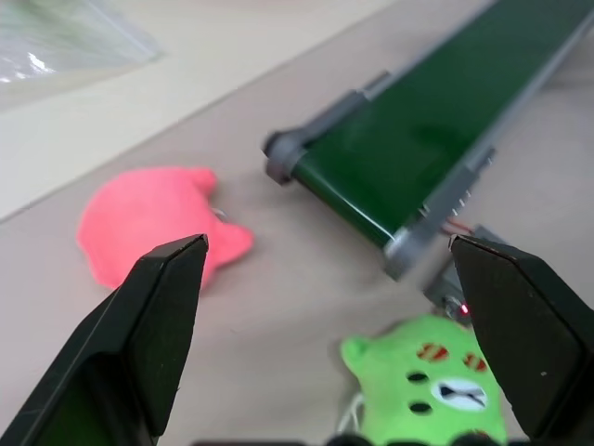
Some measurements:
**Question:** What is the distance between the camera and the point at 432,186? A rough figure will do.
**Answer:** Estimated at 9in.

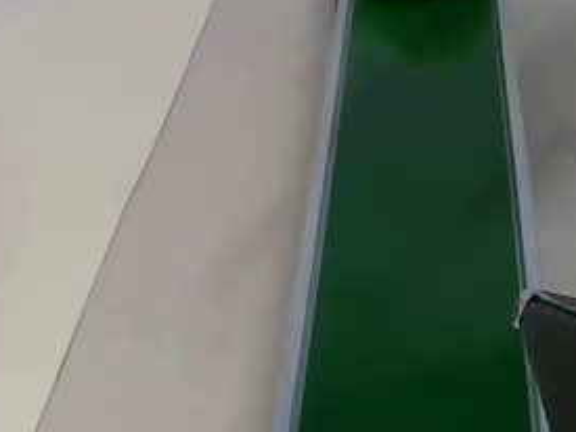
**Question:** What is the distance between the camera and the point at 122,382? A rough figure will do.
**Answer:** Estimated at 15in.

